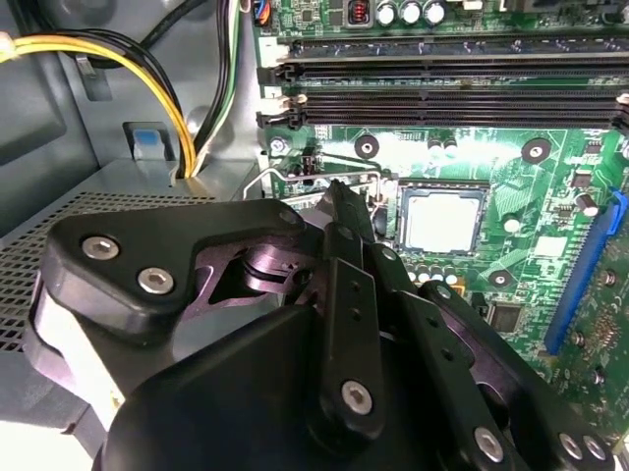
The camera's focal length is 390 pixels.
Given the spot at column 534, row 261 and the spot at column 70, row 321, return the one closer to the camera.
The spot at column 70, row 321
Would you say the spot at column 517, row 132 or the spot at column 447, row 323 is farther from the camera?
The spot at column 517, row 132
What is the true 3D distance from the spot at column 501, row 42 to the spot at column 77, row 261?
15.0 centimetres
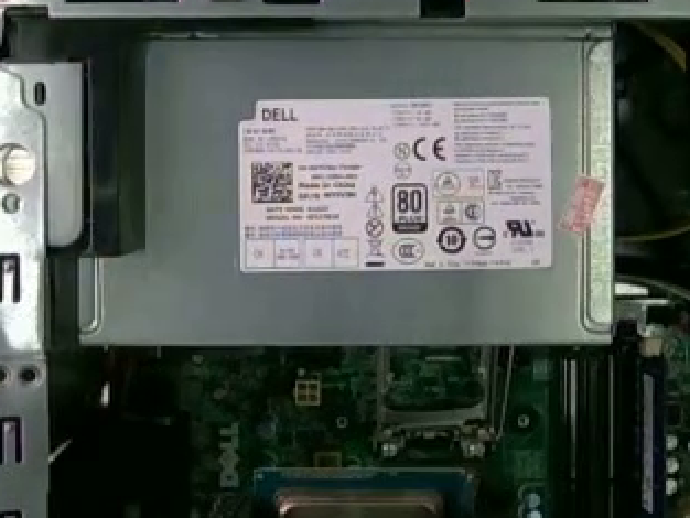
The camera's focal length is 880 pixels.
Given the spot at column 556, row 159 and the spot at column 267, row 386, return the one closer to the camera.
The spot at column 556, row 159
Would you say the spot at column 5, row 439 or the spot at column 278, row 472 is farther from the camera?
The spot at column 5, row 439
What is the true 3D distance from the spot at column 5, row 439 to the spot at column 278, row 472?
8.1 centimetres
